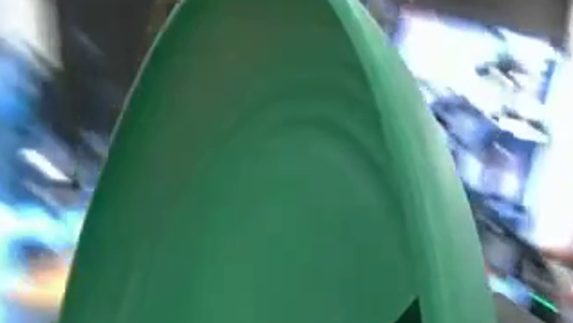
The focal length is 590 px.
- Report the depth value at the point at 244,4. Use metres. Tell me briefly.
- Roughly 0.19 metres.
- Report the depth value at the point at 212,172. Use metres. Tell me briefly.
- Roughly 0.23 metres.
- Report the depth value at the point at 2,125. Use metres. Tell me briefly.
- Roughly 4.06 metres.
- Report the depth value at the point at 510,89. Use metres. Tell me briefly.
- Roughly 3.61 metres.
- Report the depth value at the point at 432,26. Use metres. Tell me briefly.
- Roughly 3.71 metres.
